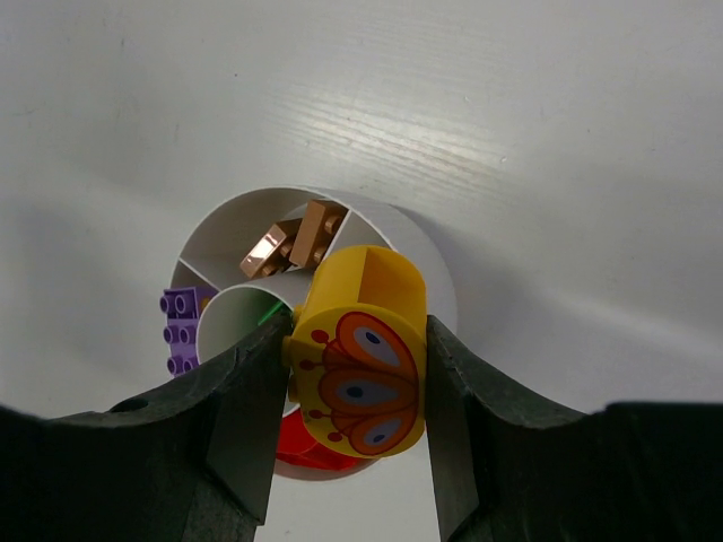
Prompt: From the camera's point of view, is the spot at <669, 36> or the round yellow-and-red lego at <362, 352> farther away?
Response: the spot at <669, 36>

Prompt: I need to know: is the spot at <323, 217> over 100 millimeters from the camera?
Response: yes

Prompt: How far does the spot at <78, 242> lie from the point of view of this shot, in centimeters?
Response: around 39.6 centimeters

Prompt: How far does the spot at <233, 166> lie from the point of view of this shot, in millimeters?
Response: around 327 millimeters

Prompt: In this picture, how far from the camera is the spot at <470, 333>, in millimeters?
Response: around 277 millimeters

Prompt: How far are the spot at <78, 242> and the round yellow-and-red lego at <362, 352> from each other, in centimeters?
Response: around 37.7 centimeters

